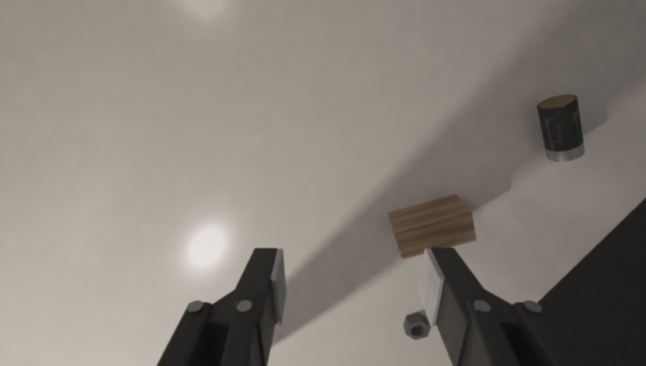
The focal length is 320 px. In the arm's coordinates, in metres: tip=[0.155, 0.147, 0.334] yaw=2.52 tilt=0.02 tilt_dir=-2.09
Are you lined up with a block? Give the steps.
Block: at (432, 226)
Spot straight below the gripper: (337, 130)
Offset right in the picture ≈ 0.102 m
Offset up in the picture ≈ -0.094 m
Picture right, in the arm's axes = (cos(yaw), sin(yaw)) = (cos(2.52), sin(2.52)) = (-0.813, 0.582)
Picture up, in the arm's axes = (-sin(yaw), cos(yaw)) = (-0.582, -0.813)
Move = offset right × picture right + offset up × picture up = 0.102 × (-0.813, 0.582) + (-0.094) × (-0.582, -0.813) = (-0.028, 0.136) m
Goal = tip + move = (0.155, 0.147) + (-0.028, 0.136) = (0.127, 0.283) m
Length of the move = √((-0.028)² + 0.136²) = 0.139 m
Lined up (within 0.02 m)? 0.139 ≥ 0.02, so no
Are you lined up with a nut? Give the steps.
Nut: at (417, 330)
Spot straight below the gripper: (337, 130)
Offset right in the picture ≈ 0.118 m
Offset up in the picture ≈ -0.295 m
Picture right, in the arm's axes = (cos(yaw), sin(yaw)) = (cos(2.52), sin(2.52)) = (-0.813, 0.582)
Picture up, in the arm's axes = (-sin(yaw), cos(yaw)) = (-0.582, -0.813)
Move = offset right × picture right + offset up × picture up = 0.118 × (-0.813, 0.582) + (-0.295) × (-0.582, -0.813) = (0.076, 0.309) m
Goal = tip + move = (0.155, 0.147) + (0.076, 0.309) = (0.231, 0.456) m
Length of the move = √(0.076² + 0.309²) = 0.318 m
Lined up (within 0.02 m)? 0.318 ≥ 0.02, so no
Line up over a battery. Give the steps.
Battery: at (561, 128)
Spot straight below the gripper: (337, 130)
Offset right in the picture ≈ 0.222 m
Offset up in the picture ≈ 0.008 m
Picture right, in the arm's axes = (cos(yaw), sin(yaw)) = (cos(2.52), sin(2.52)) = (-0.813, 0.582)
Picture up, in the arm's axes = (-sin(yaw), cos(yaw)) = (-0.582, -0.813)
Move = offset right × picture right + offset up × picture up = 0.222 × (-0.813, 0.582) + 0.008 × (-0.582, -0.813) = (-0.185, 0.123) m
Goal = tip + move = (0.155, 0.147) + (-0.185, 0.123) = (-0.030, 0.270) m
Length of the move = √((-0.185)² + 0.123²) = 0.222 m
Lined up before moving (within 0.02 m)? 0.222 ≥ 0.02, so no
